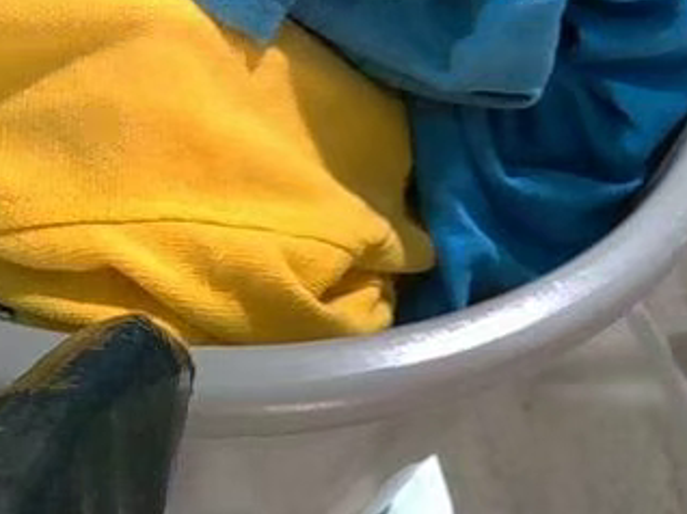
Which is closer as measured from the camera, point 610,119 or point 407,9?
point 407,9

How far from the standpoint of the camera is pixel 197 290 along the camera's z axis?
0.182m

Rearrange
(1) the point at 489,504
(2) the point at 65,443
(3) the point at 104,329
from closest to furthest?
(2) the point at 65,443
(3) the point at 104,329
(1) the point at 489,504

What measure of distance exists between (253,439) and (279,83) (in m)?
0.085

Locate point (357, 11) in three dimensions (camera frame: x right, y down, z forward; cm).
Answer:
(0.4, -5.7, 21.1)

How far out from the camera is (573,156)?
251 mm

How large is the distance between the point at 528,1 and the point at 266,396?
4.23 inches

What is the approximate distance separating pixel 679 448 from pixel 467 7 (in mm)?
787

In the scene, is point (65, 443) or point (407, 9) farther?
point (407, 9)

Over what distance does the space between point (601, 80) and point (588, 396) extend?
0.709m

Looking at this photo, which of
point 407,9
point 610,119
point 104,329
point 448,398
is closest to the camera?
point 104,329

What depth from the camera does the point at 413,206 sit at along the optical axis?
25.0 centimetres

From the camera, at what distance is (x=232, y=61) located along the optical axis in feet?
0.646

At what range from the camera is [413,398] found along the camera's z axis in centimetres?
17.2

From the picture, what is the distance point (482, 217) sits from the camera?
9.78 inches

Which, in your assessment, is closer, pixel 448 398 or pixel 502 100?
pixel 448 398

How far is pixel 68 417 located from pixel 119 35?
0.124 meters

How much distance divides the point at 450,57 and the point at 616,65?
0.056 metres

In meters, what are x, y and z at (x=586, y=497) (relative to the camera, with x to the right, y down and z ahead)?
(0.240, 0.238, 0.834)

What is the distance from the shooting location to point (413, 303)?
0.245 metres

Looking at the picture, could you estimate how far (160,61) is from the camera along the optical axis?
0.609 feet

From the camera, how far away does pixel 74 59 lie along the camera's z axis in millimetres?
178

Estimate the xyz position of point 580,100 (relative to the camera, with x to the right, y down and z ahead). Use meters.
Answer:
(0.067, -0.044, 0.248)
